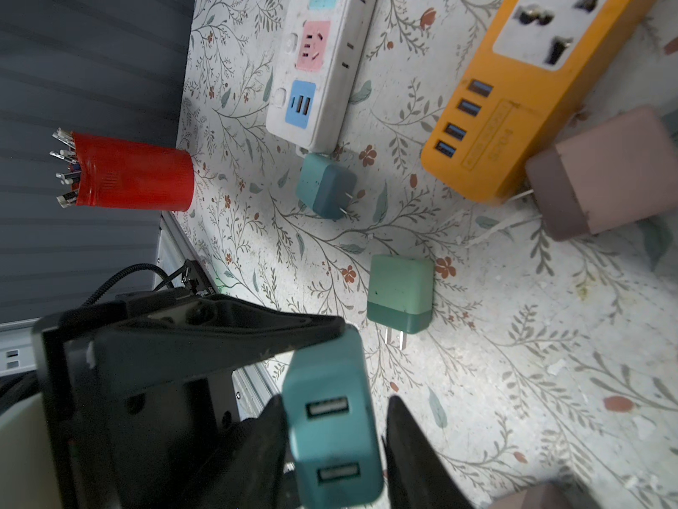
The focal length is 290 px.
Q1. Quick one: depth of the point at [661, 71], in inches?
A1. Around 4.9 in

Q2. Depth-wise, how much farther is the point at [91, 95] than the point at [350, 204], in inches?
A2. Around 8.4 in

Q3. Work out how far the point at [661, 71] is from the point at [91, 95]. In inches, please.
A3. Around 26.4 in

Q4. What is the depth value of the point at [479, 386], in inches?
A4. Around 7.3 in

Q5. camera to the point at [584, 443] distance pls
In inches, please.
A5. Around 5.9 in

Q6. the depth at the point at [40, 451], in inches?
A6. Around 3.9 in

